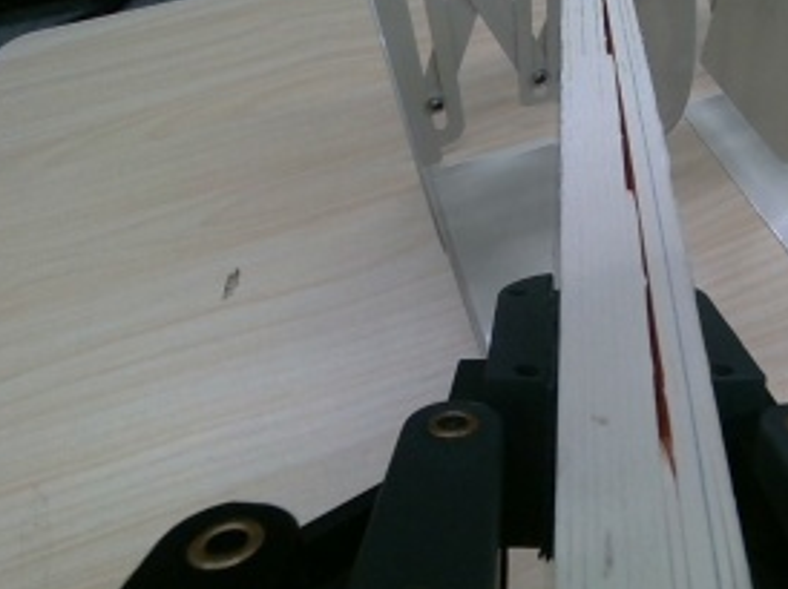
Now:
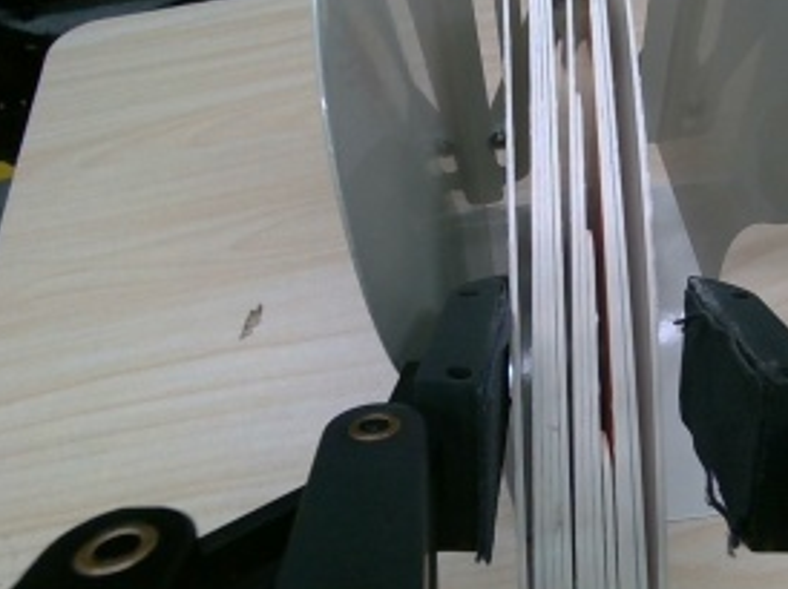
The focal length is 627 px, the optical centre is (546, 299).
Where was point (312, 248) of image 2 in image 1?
[276, 217]
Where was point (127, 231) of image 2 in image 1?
[100, 219]
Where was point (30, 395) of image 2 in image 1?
[33, 368]
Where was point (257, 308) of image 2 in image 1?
[234, 272]
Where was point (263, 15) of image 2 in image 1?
[198, 17]
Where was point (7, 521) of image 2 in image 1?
[33, 473]
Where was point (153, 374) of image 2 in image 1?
[147, 338]
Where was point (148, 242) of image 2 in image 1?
[121, 227]
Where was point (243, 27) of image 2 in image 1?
[180, 29]
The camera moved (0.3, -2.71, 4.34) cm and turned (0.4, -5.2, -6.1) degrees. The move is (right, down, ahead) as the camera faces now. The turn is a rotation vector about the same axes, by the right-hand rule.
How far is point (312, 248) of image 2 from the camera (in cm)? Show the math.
In image 1: (276, 217)
Lens distortion: small
With the camera's turn undone = (276, 217) rotated by (-0.4, 5.2, 6.1) degrees = (351, 200)
Shift in y = 200 - 248 = -48 px
Pixels from centre = 200 - 299 = -99 px
Depth = (focal length * move down - pixels from centre * move ahead) / shift = (627 * (-2.71) - (-99) * 4.34) / (-48) = (-1699.17 - (-429.66)) / (-48) = -1269.51 / (-48) = 26.4 cm
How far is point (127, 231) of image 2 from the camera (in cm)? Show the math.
In image 1: (100, 219)
Lens distortion: small
With the camera's turn undone = (100, 219) rotated by (-0.4, 5.2, 6.1) degrees = (191, 186)
Shift in x = 191 - 127 = 64 px
Pixels from centre = 191 - 546 = -355 px
Depth = (focal length * move right - pixels from centre * move ahead) / shift = (627 * 0.3 - (-355) * 4.34) / 64 = (188.1 - (-1540.7)) / 64 = 1728.8 / 64 = 27.0 cm
